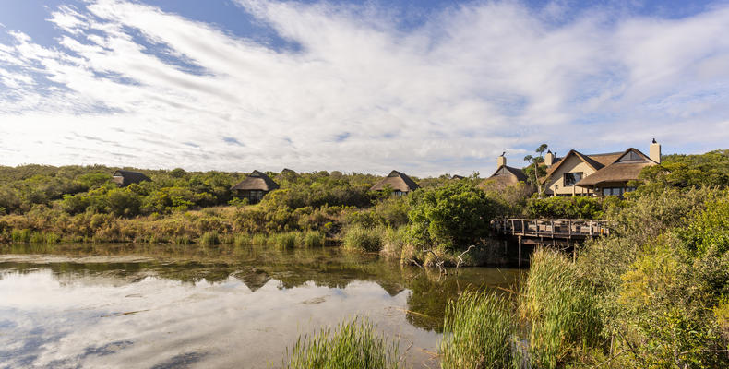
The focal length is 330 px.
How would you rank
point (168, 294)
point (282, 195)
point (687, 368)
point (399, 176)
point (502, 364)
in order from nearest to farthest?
1. point (687, 368)
2. point (502, 364)
3. point (168, 294)
4. point (282, 195)
5. point (399, 176)

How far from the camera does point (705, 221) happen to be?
26.3 ft

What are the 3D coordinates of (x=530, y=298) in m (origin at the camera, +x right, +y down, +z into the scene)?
(5.21, 3.59, 10.53)

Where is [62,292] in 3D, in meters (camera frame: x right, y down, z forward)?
(-12.04, 4.32, 13.34)

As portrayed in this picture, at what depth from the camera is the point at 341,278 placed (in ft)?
56.2

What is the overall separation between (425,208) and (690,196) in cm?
1170

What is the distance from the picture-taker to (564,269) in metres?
11.3

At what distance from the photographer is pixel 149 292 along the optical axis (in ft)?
44.7

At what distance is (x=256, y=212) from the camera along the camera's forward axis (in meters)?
31.1

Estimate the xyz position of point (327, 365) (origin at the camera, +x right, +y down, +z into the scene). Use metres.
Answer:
(-0.61, 2.97, 5.48)

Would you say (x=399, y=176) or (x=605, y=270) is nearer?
(x=605, y=270)

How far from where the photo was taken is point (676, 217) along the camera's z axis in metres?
10.4

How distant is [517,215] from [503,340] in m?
18.9

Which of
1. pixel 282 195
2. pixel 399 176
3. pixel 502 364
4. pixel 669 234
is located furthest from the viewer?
pixel 399 176

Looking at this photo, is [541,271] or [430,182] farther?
[430,182]

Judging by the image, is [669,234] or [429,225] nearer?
[669,234]

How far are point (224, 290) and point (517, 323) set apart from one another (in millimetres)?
11504

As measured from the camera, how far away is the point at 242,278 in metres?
16.6

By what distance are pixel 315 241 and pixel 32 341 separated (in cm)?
1959

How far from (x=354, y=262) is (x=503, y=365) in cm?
1479

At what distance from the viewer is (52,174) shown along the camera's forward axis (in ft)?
162

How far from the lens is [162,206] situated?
34.4 m

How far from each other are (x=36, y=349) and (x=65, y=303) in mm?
4386
